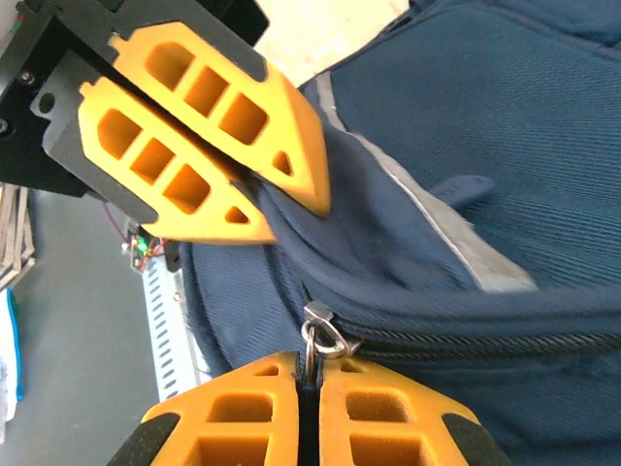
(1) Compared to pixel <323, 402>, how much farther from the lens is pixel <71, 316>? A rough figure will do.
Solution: 45 centimetres.
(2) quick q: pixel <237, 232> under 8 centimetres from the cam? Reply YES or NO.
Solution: NO.
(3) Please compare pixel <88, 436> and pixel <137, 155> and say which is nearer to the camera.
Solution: Pixel <137, 155>.
